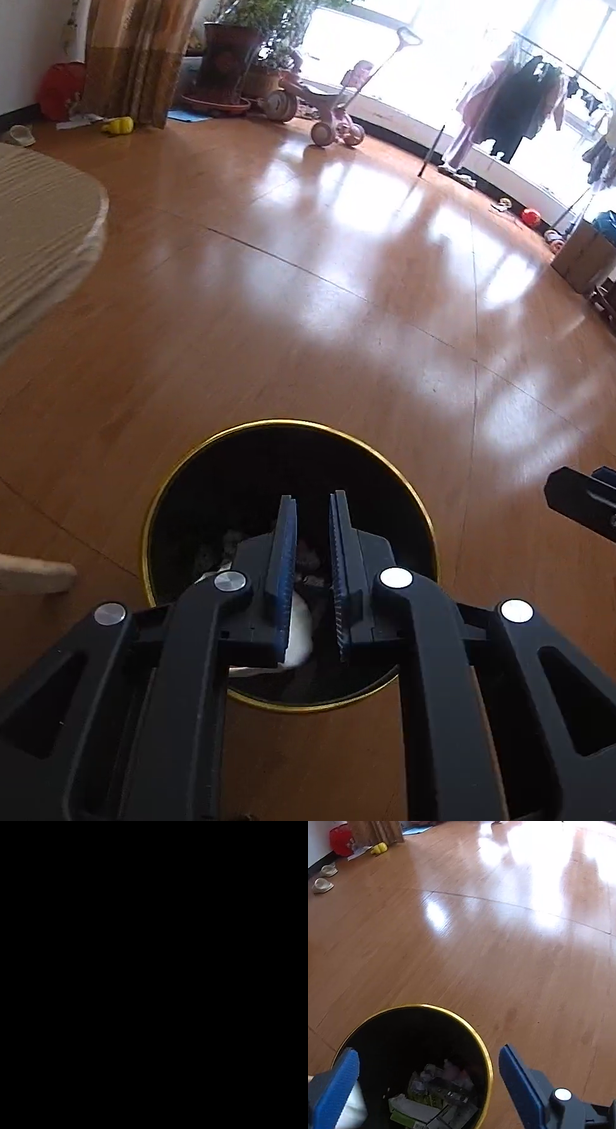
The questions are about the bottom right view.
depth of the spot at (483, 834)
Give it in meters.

about 1.497m

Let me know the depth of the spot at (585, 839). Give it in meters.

about 1.363m

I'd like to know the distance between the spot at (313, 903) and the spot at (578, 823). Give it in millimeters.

about 2422mm

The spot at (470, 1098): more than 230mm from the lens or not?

yes

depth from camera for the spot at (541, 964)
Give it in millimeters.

about 692mm

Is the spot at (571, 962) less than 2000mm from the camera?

yes

